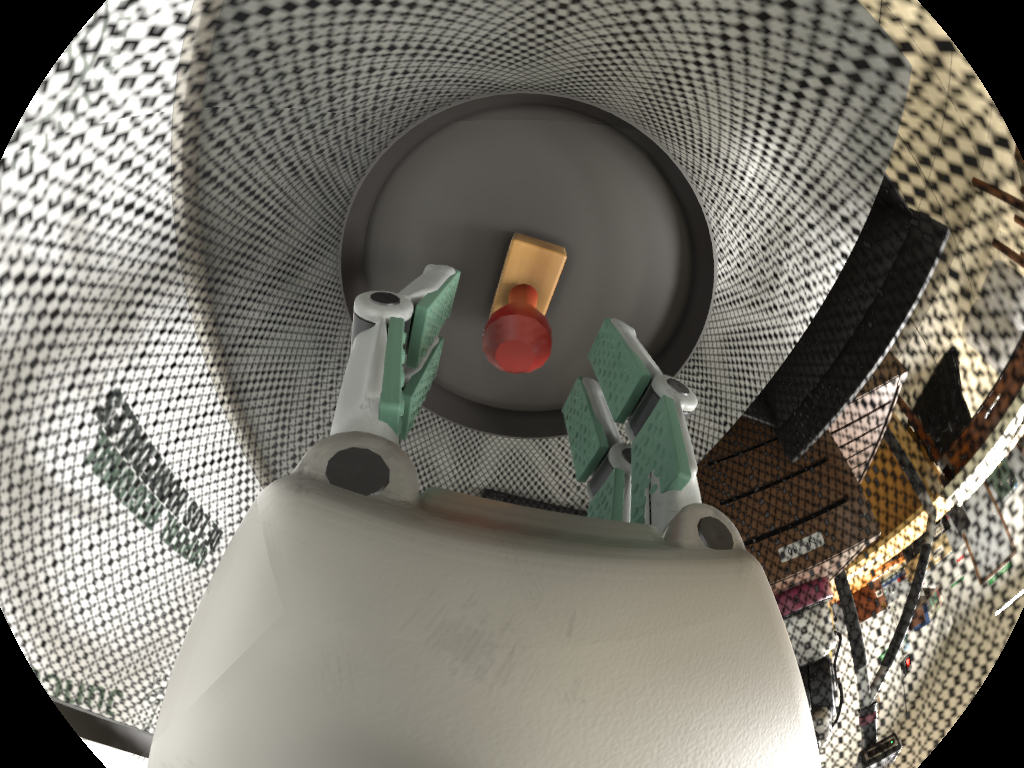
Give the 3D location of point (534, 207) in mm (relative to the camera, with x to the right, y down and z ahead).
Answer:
(12, -96, 166)

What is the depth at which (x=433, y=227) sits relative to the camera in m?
0.18

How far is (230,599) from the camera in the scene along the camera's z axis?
0.059 feet

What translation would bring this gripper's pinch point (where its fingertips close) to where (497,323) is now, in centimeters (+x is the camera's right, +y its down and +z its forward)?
(-0.7, -1.7, 0.5)

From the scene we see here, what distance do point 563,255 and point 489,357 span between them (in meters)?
0.07

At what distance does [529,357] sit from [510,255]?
2.52 inches

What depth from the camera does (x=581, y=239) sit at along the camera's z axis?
175 mm

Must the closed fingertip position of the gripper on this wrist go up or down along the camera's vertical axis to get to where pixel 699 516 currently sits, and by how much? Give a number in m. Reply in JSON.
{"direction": "down", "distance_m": 0.030}

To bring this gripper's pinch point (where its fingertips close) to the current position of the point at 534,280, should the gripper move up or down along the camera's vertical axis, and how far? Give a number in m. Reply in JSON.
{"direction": "up", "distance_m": 0.048}

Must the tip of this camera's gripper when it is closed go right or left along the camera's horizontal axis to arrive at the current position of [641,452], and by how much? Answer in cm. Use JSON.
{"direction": "right", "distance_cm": 3.3}

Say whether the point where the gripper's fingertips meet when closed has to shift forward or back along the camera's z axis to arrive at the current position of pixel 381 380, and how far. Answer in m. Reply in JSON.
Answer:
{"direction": "back", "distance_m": 0.073}

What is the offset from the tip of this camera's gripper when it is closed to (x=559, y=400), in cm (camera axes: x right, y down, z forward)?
(3.4, 2.0, 12.3)

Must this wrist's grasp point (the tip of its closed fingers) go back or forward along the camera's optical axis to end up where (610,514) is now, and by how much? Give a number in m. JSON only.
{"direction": "back", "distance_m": 0.042}

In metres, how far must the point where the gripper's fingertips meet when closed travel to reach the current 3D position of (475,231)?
0.10

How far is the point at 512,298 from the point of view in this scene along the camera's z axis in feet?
0.54

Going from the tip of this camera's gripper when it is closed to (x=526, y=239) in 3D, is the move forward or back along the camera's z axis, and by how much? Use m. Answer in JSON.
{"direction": "forward", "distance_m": 0.037}

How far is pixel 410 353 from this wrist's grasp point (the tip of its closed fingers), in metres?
0.05

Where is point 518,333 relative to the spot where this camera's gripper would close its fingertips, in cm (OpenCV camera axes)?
(0.1, -1.2, 0.2)

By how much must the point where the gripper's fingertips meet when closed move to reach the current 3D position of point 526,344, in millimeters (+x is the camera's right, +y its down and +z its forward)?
(4, -8, 2)
